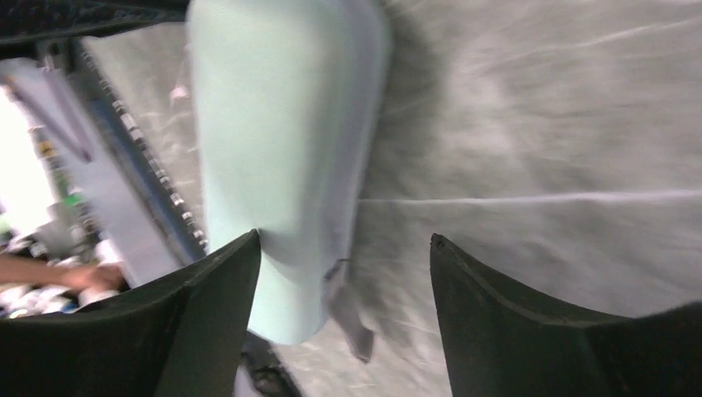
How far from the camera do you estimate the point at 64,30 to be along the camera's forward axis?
0.137 m

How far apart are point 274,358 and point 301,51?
34.3 centimetres

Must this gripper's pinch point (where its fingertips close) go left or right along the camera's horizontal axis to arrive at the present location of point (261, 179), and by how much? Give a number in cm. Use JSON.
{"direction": "left", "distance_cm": 3.1}

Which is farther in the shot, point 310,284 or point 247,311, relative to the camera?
point 310,284

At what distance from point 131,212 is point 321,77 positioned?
528 mm

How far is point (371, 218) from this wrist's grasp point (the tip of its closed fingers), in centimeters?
3.9

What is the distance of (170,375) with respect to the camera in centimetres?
7.9

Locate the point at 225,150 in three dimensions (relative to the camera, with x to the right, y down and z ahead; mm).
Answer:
(-53, -19, 143)

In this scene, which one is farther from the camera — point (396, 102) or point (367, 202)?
point (367, 202)

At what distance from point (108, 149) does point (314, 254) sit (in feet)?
1.473

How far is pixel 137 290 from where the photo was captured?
0.086 metres

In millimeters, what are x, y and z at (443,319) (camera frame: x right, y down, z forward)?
(30, 43, 124)

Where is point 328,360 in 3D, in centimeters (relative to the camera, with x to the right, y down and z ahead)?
(-2.3, 13.1, 28.7)

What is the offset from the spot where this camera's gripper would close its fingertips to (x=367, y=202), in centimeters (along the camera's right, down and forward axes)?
(1.1, -1.6, 3.2)

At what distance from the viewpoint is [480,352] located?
0.280 ft

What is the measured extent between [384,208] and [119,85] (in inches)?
12.97

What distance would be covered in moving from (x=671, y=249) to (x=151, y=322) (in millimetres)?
137

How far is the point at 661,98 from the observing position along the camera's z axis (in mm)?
92

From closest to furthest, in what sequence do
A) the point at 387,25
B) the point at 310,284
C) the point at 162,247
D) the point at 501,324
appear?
the point at 501,324 → the point at 387,25 → the point at 310,284 → the point at 162,247

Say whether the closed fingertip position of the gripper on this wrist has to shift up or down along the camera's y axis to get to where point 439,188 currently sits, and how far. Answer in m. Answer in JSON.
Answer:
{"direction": "up", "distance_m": 0.022}

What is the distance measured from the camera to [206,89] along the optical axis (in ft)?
0.442

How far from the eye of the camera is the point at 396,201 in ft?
0.554

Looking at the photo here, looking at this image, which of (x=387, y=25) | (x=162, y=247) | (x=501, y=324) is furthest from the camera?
(x=162, y=247)

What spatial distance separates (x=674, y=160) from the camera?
95mm

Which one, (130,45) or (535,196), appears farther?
(130,45)

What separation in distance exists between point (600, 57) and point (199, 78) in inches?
5.21

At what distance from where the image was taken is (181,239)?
0.412 metres
